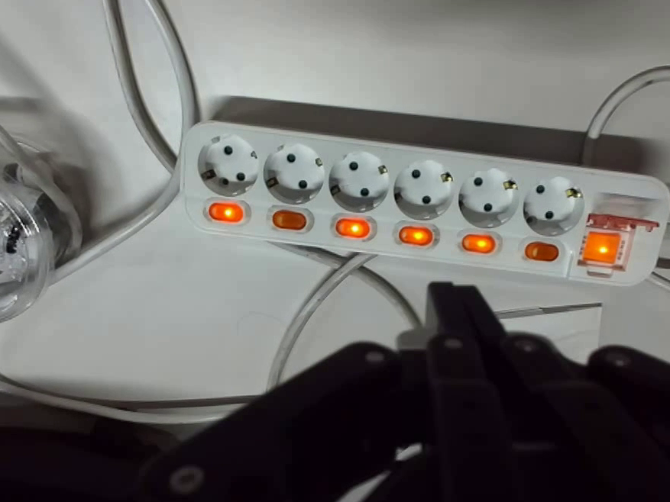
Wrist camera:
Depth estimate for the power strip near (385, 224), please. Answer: 36.9 cm
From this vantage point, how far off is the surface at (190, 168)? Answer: 36.4 cm
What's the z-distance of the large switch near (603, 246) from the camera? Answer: 36.5 cm
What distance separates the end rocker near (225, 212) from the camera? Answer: 37.3 cm
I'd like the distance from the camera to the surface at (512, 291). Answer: 44.3 cm
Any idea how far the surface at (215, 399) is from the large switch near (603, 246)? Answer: 33.7 cm
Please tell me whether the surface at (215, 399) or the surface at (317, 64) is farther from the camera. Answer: The surface at (215, 399)
